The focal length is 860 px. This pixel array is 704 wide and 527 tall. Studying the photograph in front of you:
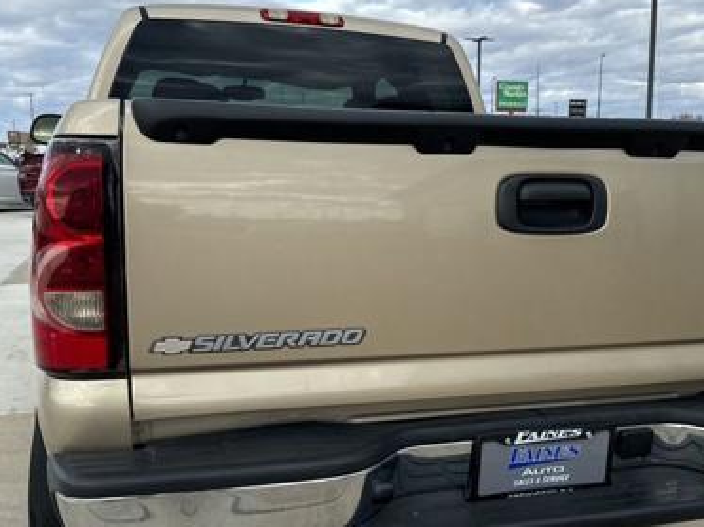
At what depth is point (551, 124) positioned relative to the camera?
7.16 feet

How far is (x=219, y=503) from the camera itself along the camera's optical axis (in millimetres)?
1958

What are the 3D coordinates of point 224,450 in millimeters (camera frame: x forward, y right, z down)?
(2039, -297, 439)

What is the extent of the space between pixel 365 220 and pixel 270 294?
0.29 meters

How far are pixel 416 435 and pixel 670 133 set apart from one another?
106cm

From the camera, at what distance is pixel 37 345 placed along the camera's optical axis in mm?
2128

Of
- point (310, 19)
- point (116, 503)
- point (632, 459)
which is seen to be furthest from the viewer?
point (310, 19)

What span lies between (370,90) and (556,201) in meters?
2.20

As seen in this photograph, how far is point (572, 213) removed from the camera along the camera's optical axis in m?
2.26

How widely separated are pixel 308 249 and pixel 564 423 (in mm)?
815

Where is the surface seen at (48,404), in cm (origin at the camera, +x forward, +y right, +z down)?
(208, -71, 33)

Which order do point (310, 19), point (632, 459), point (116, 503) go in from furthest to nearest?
1. point (310, 19)
2. point (632, 459)
3. point (116, 503)

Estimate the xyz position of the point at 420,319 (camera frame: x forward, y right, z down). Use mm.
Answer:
(2166, 173, 141)

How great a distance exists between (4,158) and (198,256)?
18.6 metres

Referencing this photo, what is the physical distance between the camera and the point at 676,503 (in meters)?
2.23

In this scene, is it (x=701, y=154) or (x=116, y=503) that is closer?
(x=116, y=503)

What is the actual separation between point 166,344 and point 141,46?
2436mm

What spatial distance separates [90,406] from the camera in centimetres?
204

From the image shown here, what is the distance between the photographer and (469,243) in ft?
7.10

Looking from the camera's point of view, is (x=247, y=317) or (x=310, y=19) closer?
(x=247, y=317)

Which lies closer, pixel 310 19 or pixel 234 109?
pixel 234 109

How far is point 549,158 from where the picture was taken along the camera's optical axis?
87.4 inches

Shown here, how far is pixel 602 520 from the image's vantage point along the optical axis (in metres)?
2.16
